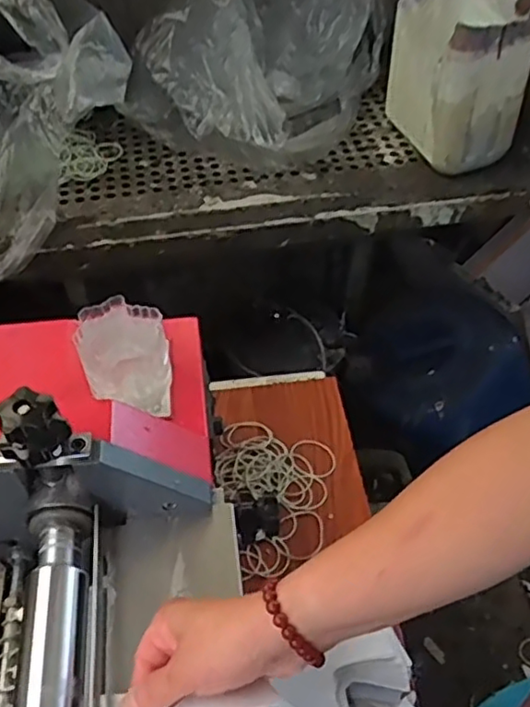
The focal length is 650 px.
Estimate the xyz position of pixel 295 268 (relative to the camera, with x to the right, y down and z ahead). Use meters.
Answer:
(0.065, -0.183, 1.455)

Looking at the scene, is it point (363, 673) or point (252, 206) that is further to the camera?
point (252, 206)

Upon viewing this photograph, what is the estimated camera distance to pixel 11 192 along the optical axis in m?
0.885

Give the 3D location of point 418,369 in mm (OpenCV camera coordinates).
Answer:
(287, 32, 1237)

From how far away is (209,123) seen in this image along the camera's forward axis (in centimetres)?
96.0

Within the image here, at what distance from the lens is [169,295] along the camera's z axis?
1554mm

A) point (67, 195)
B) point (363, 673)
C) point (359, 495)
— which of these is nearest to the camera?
point (363, 673)

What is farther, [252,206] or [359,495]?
[252,206]

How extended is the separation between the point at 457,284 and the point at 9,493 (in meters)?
1.042

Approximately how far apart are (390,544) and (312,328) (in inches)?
38.66

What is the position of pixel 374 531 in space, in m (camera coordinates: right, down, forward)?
(0.063, 0.102, 0.370)

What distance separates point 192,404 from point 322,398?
272 millimetres

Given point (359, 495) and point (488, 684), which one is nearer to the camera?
point (359, 495)

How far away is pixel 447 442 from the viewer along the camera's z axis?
128.6cm

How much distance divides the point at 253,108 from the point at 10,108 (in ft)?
1.082

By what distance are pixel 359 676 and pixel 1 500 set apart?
1.154 feet

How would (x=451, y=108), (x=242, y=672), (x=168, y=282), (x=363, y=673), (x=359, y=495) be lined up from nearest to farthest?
1. (x=242, y=672)
2. (x=363, y=673)
3. (x=359, y=495)
4. (x=451, y=108)
5. (x=168, y=282)

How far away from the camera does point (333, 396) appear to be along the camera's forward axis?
81.5 cm

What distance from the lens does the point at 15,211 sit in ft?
2.919

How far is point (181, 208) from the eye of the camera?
0.941 m

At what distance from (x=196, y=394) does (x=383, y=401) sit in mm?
708

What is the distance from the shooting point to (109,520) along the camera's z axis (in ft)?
1.623

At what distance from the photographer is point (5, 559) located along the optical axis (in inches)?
20.43
